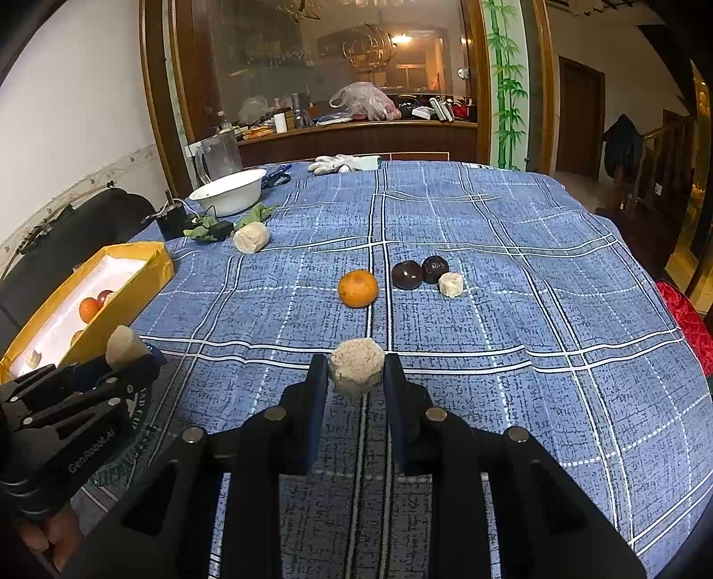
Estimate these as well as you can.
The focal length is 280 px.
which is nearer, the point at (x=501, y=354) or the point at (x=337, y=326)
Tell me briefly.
I'd say the point at (x=501, y=354).
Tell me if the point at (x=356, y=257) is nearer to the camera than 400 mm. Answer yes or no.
Yes.
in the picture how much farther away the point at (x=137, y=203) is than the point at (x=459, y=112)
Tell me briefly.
Roughly 227 mm.
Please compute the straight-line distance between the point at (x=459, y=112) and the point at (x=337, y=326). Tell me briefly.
It comes to 917 mm.
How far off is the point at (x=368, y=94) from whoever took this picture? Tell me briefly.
Approximately 760 mm.
